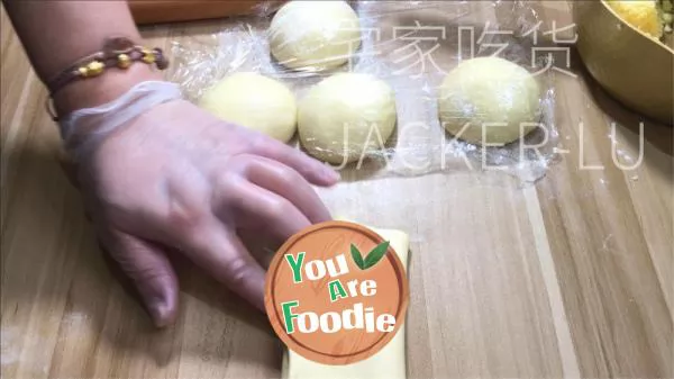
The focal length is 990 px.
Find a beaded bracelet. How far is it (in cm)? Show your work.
Pixel: (107, 61)
Endpoints: (47, 84), (157, 47)
Size in the image = √((157 − 47)² + (84 − 47)²) = 116 px
Actual size ≈ 6.3 cm
Distance from the camera = focal length × actual size / size in the image = 990 × 6.3 / 116 = 53.8 cm
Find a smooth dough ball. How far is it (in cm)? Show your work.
Pixel: (489, 100)
Endpoints: (438, 100), (538, 101)
Size in the image = √((538 − 438)² + (101 − 100)²) = 100 px
Actual size ≈ 5.9 cm
Distance from the camera = focal length × actual size / size in the image = 990 × 5.9 / 100 = 58.4 cm
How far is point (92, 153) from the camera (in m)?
0.534
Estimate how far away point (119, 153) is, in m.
0.528
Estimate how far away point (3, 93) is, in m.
0.618
